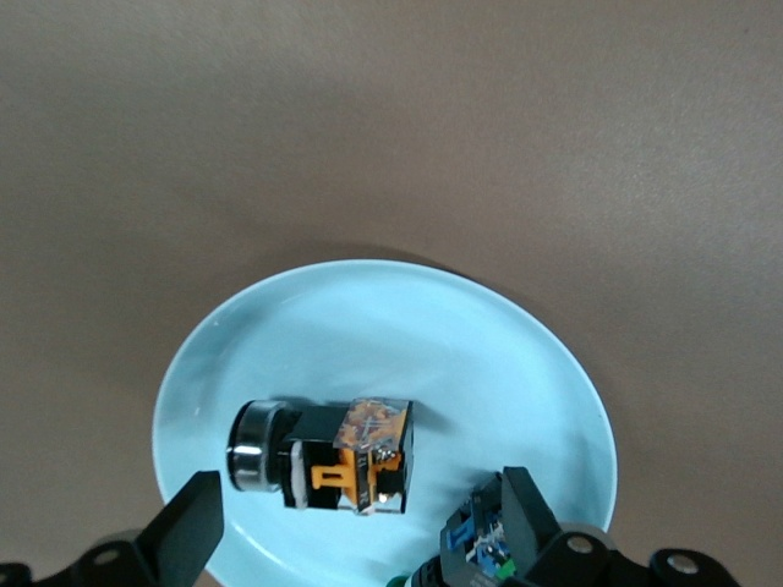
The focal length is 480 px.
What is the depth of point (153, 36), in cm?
16.4
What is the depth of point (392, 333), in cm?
18.4
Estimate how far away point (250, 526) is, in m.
0.22
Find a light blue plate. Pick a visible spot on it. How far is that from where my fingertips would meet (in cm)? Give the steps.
Where the fingertips would meet: at (365, 478), depth ≈ 16.4 cm
Light blue plate: at (340, 330), depth ≈ 18.6 cm
Ahead = object depth - fingertip depth = 18.6 - 16.4 = 2.2 cm
Right of the fingertips ≈ -1.1 cm
Down from the fingertips ≈ -5.0 cm
Straight-line distance = √(ahead² + right² + down²) = √(2.2² + (-1.1)² + (-5.0)²) = 5.6 cm
